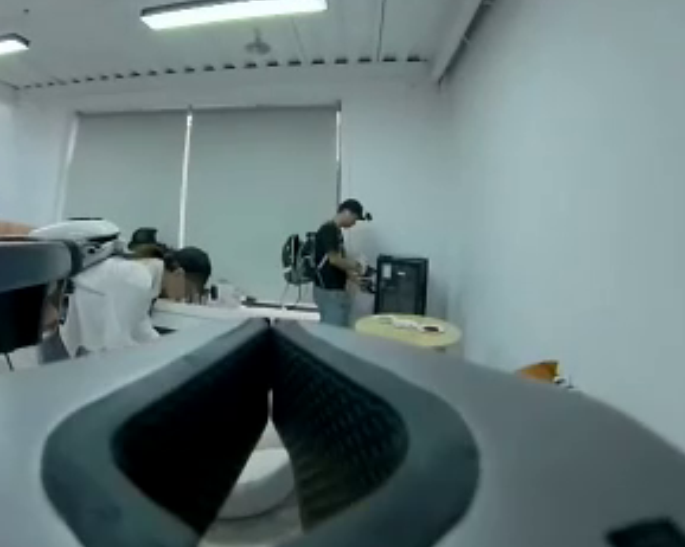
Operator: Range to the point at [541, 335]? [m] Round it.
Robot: 1.85 m
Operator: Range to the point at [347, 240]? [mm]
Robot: 3612 mm
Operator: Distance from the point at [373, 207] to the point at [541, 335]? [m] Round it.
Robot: 2.08 m
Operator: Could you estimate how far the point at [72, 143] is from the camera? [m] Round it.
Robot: 3.60 m
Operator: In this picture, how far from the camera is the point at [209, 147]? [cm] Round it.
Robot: 366 cm
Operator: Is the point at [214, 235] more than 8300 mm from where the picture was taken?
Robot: No
